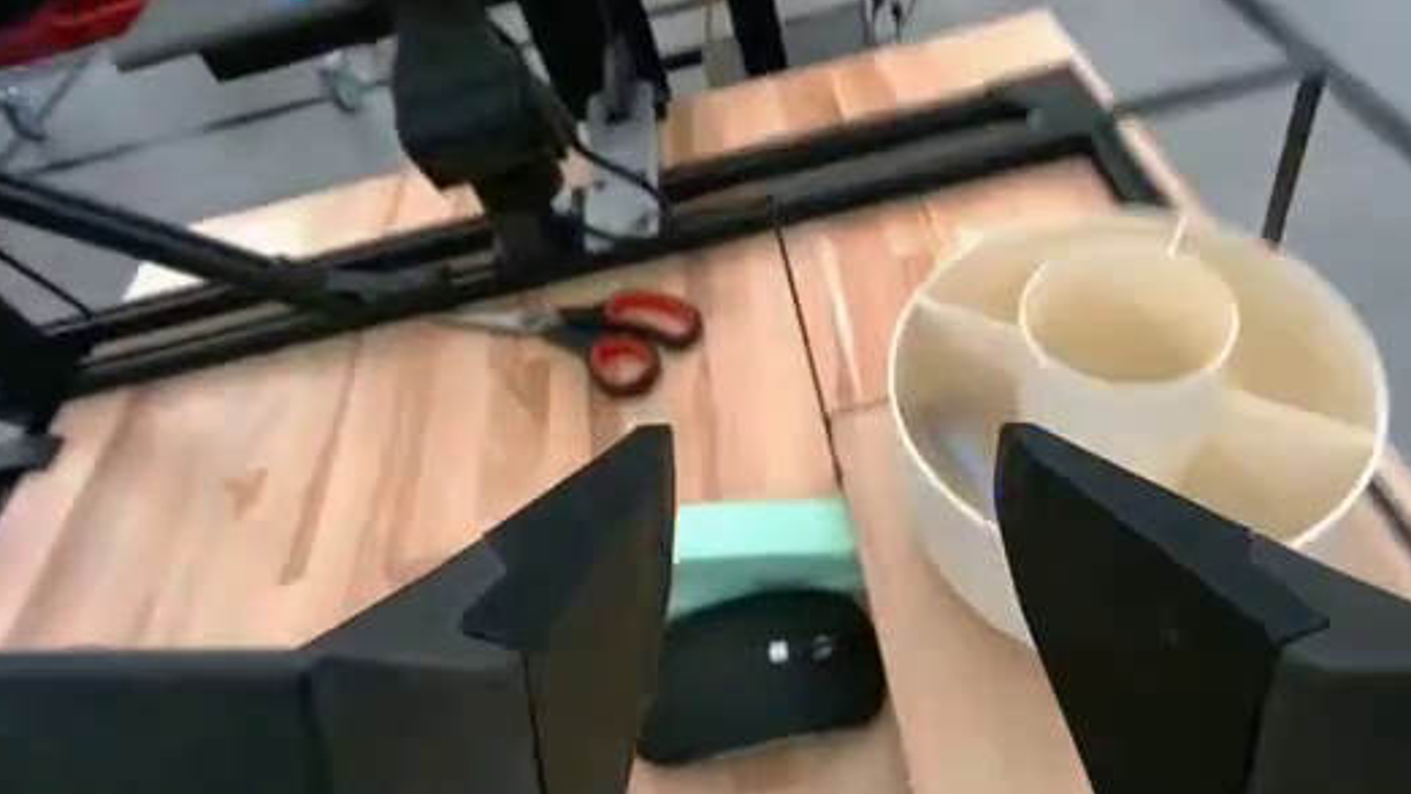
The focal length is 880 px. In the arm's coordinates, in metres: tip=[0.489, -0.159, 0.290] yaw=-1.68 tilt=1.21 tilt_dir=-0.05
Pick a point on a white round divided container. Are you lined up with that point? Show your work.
White round divided container: pixel (1282, 467)
Spot straight below the gripper: below the image
Offset right in the image ~ 0.126 m
Offset up in the image ~ 0.100 m
Image right, in the arm's axes = (cos(yaw), sin(yaw)) = (cos(-1.68), sin(-1.68)) = (-0.109, -0.994)
Image up, in the arm's axes = (-sin(yaw), cos(yaw)) = (0.994, -0.109)
Move = offset right * image right + offset up * image up = 0.126 * (-0.109, -0.994) + 0.100 * (0.994, -0.109) = (0.086, -0.136) m
Goal = tip + move = (0.489, -0.159) + (0.086, -0.136) = (0.575, -0.295) m
Length of the move = sqrt(0.086**2 + (-0.136)**2) = 0.161 m
Lined up (within 0.02 m)? 0.161 >= 0.02, so no
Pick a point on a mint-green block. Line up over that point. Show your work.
Mint-green block: pixel (756, 546)
Spot straight below the gripper: below the image
Offset right in the image ~ -0.051 m
Offset up in the image ~ 0.145 m
Image right, in the arm's axes = (cos(yaw), sin(yaw)) = (cos(-1.68), sin(-1.68)) = (-0.109, -0.994)
Image up, in the arm's axes = (-sin(yaw), cos(yaw)) = (0.994, -0.109)
Move = offset right * image right + offset up * image up = -0.051 * (-0.109, -0.994) + 0.145 * (0.994, -0.109) = (0.150, 0.035) m
Goal = tip + move = (0.489, -0.159) + (0.150, 0.035) = (0.639, -0.124) m
Length of the move = sqrt(0.150**2 + 0.035**2) = 0.154 m
Lined up before the move (within 0.02 m)? 0.154 >= 0.02, so no
